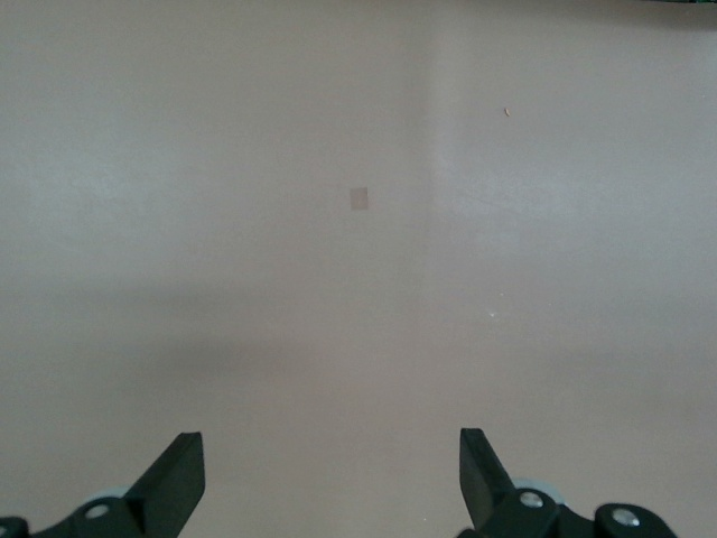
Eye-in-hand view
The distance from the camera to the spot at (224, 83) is 560 mm.
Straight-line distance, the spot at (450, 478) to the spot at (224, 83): 630 mm.
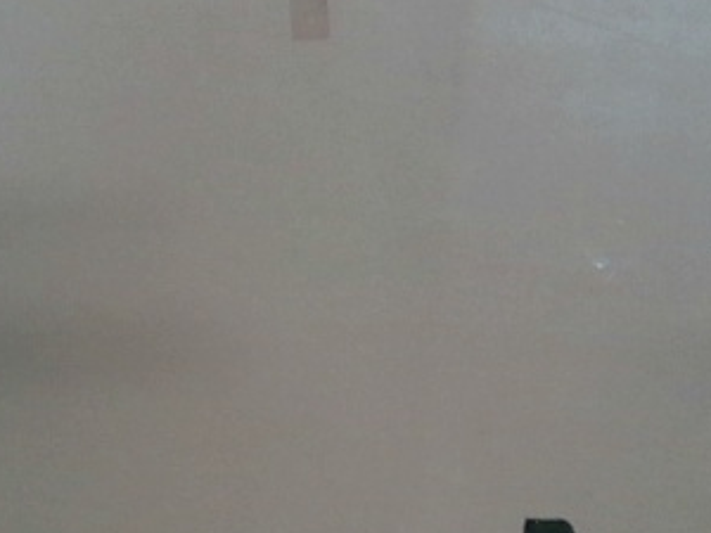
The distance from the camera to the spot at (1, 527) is 615 mm.
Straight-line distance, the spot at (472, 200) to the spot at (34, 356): 299 mm.
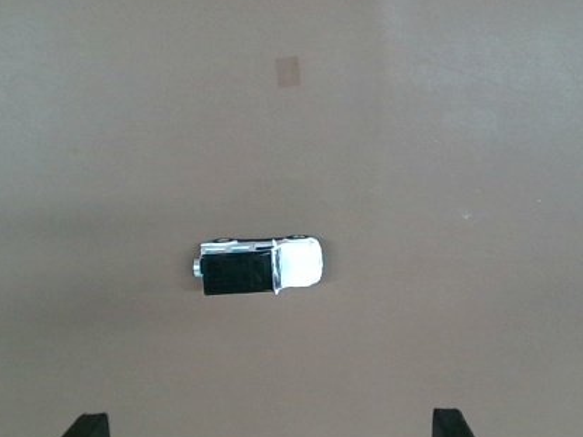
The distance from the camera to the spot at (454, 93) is 559 mm.
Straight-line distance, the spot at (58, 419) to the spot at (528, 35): 659 mm.
